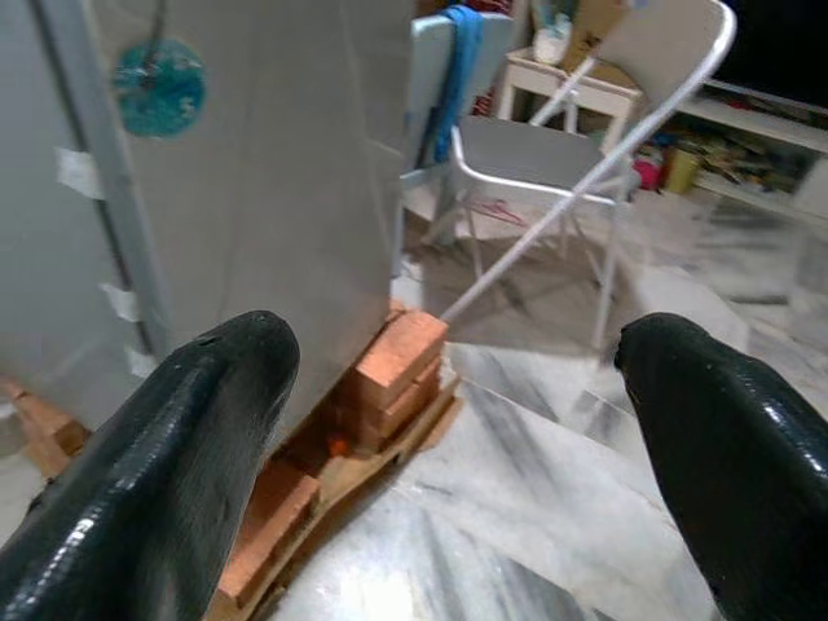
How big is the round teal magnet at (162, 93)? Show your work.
True span ≈ 6.5 cm
Endpoints: (148, 39), (174, 136)
Apparent span = √((174 - 148)² + (136 - 39)²) = 100 px
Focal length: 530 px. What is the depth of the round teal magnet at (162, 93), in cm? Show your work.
Distance from the camera = focal length × true span / apparent span = 530 × 6.5 / 100 = 34.5 cm
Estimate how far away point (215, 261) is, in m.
0.47
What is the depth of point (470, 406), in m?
1.07
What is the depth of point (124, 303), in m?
0.45
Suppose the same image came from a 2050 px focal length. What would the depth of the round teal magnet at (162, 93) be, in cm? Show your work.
Distance from the camera = focal length × true span / apparent span = 2050 × 6.5 / 100 = 133.2 cm
